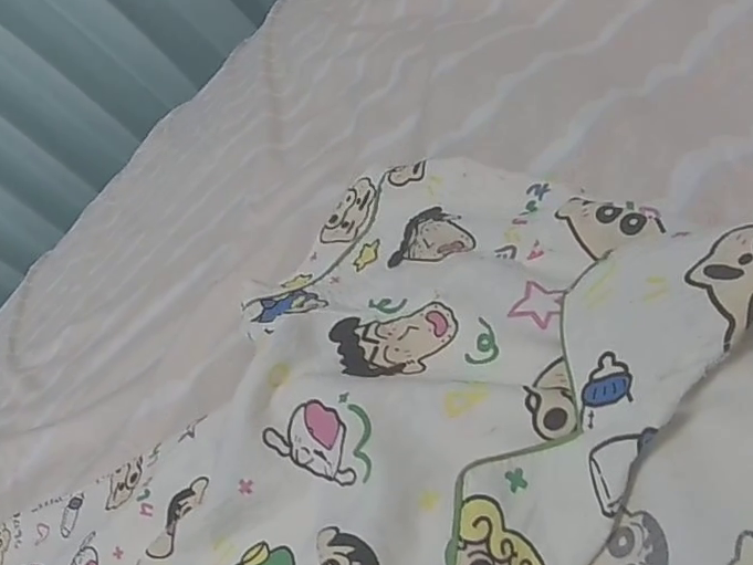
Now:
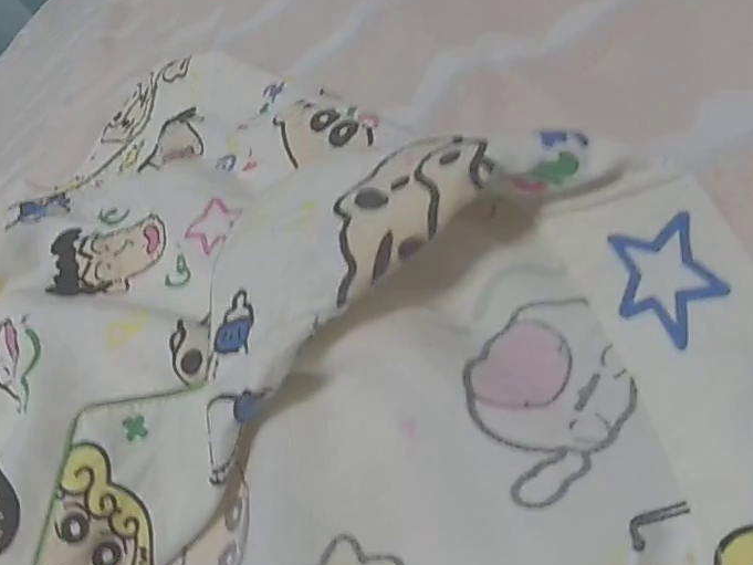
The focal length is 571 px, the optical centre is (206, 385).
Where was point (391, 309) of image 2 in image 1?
[743, 353]
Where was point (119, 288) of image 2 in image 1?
[415, 368]
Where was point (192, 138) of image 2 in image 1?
[459, 233]
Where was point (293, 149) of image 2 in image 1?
[584, 239]
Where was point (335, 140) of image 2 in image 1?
[627, 230]
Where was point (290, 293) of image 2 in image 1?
[676, 348]
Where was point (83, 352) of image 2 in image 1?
[415, 423]
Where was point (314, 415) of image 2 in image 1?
[687, 445]
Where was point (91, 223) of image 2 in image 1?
[366, 312]
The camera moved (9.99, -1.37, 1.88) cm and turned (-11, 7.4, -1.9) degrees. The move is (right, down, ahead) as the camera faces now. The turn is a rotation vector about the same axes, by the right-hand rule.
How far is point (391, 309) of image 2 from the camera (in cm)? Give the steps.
Match in image 1: (743, 353)
Lens distortion: too large to triangulate
Estimated depth ≈ 13.9 cm
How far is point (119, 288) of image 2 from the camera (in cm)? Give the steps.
Match in image 1: (415, 368)
Lens distortion: too large to triangulate
Estimated depth ≈ 23.4 cm
